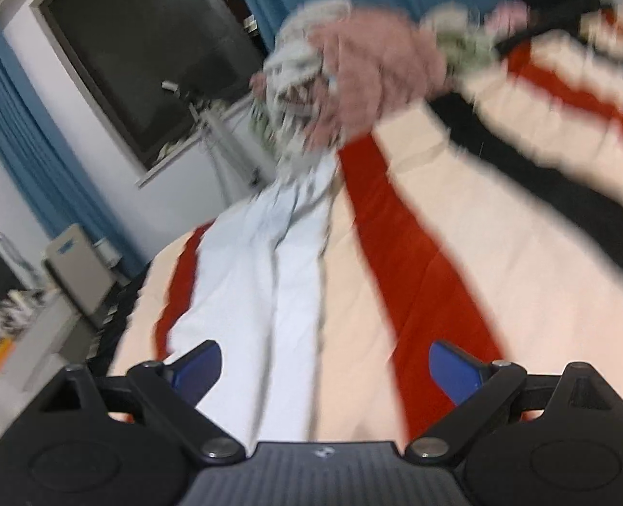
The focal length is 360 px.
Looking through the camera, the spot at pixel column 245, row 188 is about 170.9 cm away.
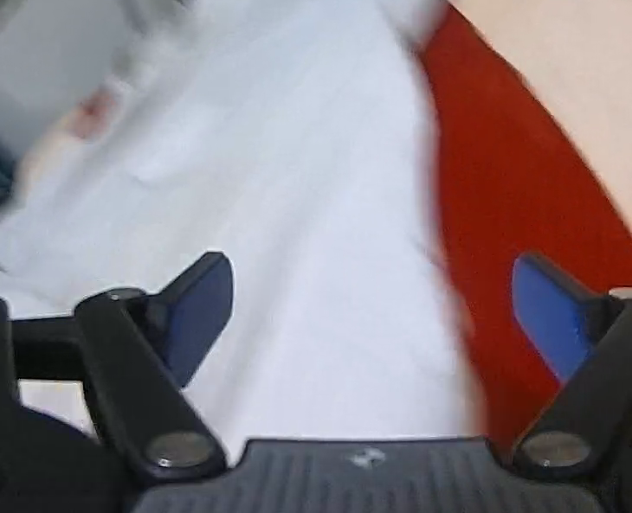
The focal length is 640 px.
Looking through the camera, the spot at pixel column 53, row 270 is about 58.3 cm away.
